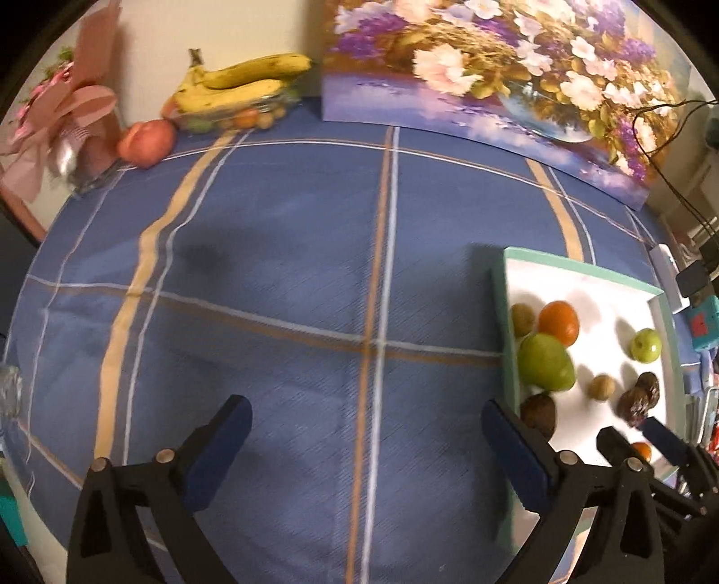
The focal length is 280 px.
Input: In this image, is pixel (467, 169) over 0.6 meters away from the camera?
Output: no
